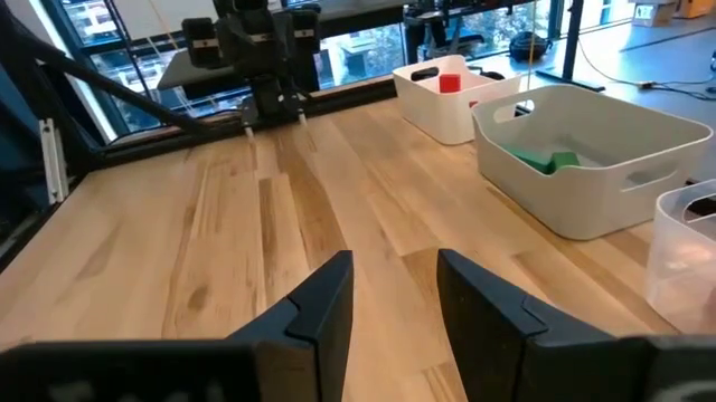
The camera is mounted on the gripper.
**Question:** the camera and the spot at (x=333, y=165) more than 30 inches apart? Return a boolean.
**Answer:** False

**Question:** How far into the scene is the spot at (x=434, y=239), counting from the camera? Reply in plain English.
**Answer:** Roughly 14.5 inches.

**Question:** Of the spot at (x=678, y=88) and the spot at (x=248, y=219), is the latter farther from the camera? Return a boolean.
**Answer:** False

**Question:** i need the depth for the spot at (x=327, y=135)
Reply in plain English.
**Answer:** Looks like 25.8 inches.

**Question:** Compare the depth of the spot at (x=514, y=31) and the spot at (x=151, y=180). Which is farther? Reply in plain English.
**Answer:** It's the spot at (x=514, y=31).

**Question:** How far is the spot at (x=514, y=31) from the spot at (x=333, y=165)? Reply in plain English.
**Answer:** Roughly 149.3 inches in a straight line.

